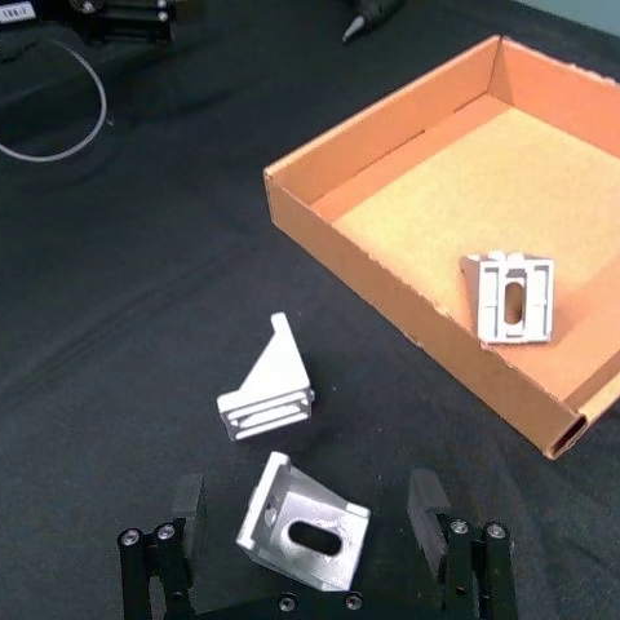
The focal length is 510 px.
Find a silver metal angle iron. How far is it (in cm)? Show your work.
Position in the image: (302, 532)
Endpoints: (285, 576), (325, 487)
Size in pixels = sqrt((325 - 285)^2 + (576 - 487)^2) = 98 px
True size ≈ 3.7 cm
Depth = focal length * true size / size in pixels = 510 * 3.7 / 98 = 19.3 cm
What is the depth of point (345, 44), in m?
0.438
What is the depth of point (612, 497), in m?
0.208
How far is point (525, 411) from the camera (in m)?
0.213
